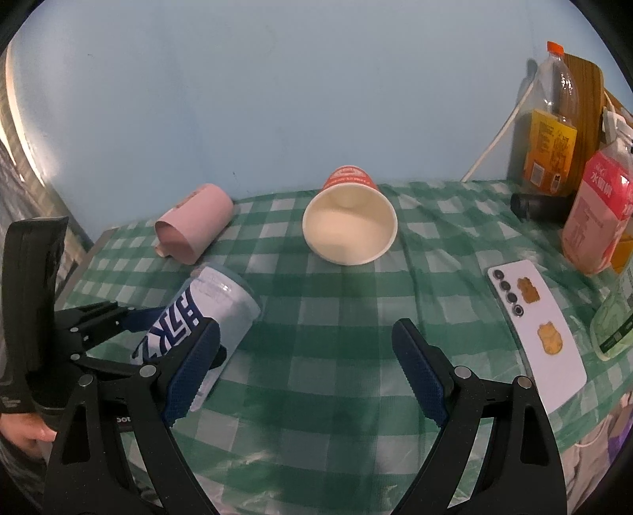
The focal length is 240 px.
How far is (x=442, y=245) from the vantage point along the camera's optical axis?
0.790 feet

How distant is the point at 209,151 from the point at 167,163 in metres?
0.091

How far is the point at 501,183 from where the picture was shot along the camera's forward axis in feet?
0.991

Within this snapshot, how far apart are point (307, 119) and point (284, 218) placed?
5.72 inches

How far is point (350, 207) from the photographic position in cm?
24.3

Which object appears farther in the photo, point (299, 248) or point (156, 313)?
point (299, 248)

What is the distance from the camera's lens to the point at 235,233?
328 millimetres

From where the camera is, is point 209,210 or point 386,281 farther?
point 209,210

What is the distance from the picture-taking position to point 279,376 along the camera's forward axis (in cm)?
17.7

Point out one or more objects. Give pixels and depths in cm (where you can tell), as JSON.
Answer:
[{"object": "pink plastic mug", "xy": [194, 224], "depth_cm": 26.6}, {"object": "pink drink carton", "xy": [594, 218]}]

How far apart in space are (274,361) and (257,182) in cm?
28.7

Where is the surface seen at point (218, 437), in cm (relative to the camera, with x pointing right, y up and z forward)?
(-7.0, -14.0, 14.3)

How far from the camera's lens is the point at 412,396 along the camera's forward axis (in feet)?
0.474

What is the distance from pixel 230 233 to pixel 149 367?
0.907ft

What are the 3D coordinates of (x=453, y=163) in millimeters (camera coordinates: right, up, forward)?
(231, 149, 315)

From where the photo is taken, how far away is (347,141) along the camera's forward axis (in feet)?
1.049

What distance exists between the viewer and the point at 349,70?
0.245m
